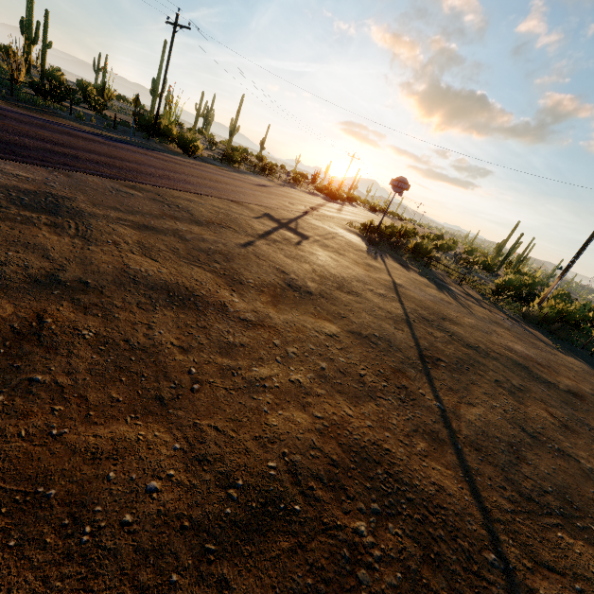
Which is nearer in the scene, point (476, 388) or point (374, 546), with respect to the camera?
point (374, 546)

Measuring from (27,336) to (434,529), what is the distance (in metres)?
4.81

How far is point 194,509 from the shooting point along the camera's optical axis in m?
2.49

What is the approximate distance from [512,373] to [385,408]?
6055 mm

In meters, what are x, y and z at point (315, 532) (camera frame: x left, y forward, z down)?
(-0.17, 2.74, 2.15)

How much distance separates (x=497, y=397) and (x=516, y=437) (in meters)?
1.28

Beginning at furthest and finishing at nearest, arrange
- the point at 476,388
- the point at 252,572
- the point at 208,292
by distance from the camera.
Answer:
the point at 476,388
the point at 208,292
the point at 252,572

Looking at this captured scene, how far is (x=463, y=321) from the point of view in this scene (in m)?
11.4

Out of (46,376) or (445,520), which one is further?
(445,520)

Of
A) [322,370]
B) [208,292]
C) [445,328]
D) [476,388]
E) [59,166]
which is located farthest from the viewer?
[445,328]

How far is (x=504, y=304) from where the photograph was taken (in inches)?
784

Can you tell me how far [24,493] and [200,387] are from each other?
1.75m

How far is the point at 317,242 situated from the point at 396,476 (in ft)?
35.6

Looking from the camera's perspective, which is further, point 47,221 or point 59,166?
point 59,166

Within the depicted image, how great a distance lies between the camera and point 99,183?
833 cm

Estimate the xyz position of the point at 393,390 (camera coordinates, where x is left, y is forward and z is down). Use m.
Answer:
(-1.72, 5.42, 1.67)

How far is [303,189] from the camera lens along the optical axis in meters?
42.4

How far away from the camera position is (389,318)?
8.56 metres

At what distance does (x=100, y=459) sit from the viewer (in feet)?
8.24

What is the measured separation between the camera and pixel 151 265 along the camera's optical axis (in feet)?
18.0

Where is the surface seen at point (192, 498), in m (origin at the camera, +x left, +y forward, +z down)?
(0.88, 2.55, 1.71)

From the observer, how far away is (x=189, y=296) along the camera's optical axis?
5.26 meters

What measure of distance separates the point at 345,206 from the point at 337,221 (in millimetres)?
25037
